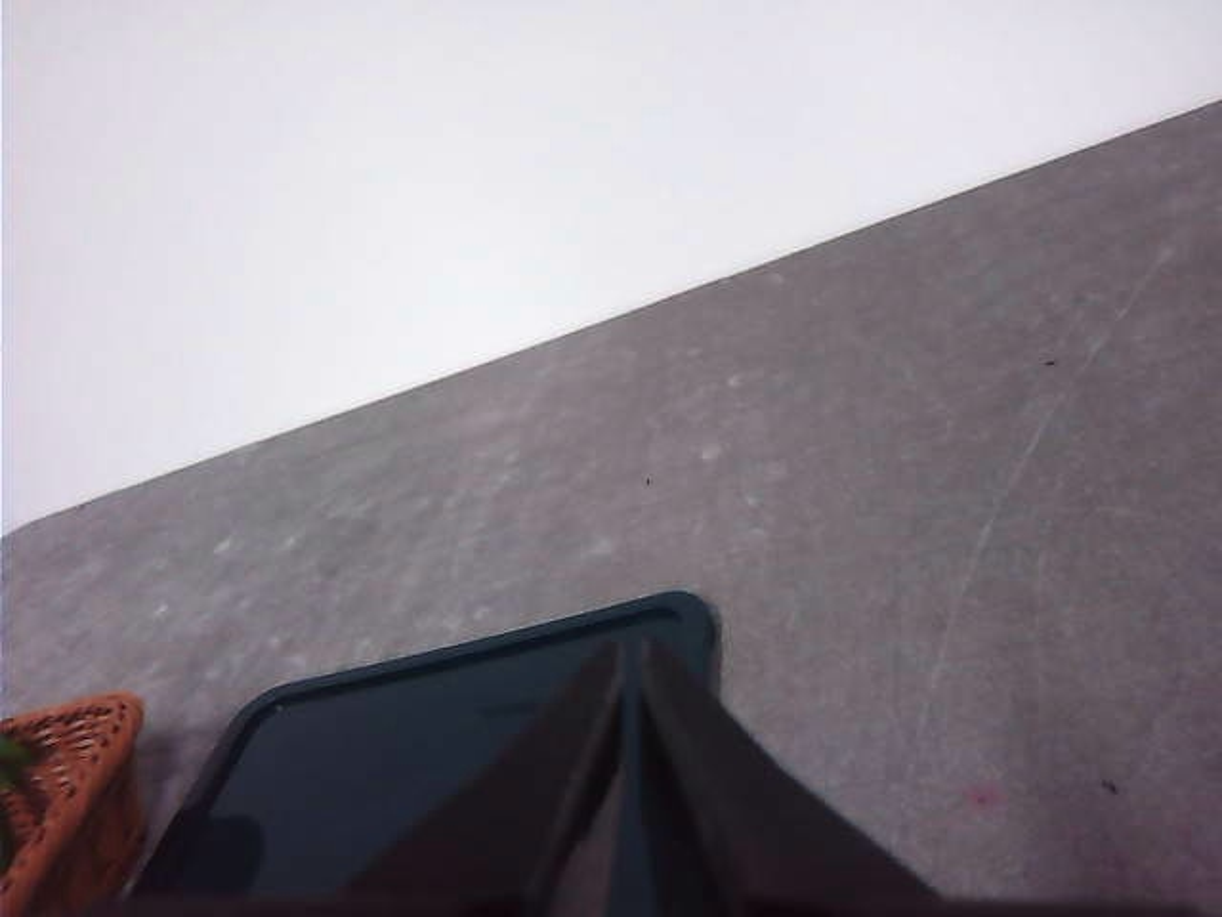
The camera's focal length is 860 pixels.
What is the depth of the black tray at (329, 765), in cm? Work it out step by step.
Actual size ≈ 26.2 cm
Edges: (136, 886), (644, 598)
Size in pixels = √((644 - 136)² + (886 - 598)²) = 584 px
Distance = focal length · actual size / size in pixels = 860 · 26.2 / 584 = 38.6 cm
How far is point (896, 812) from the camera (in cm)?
28.5
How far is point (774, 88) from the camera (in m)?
0.659
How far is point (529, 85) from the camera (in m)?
0.674
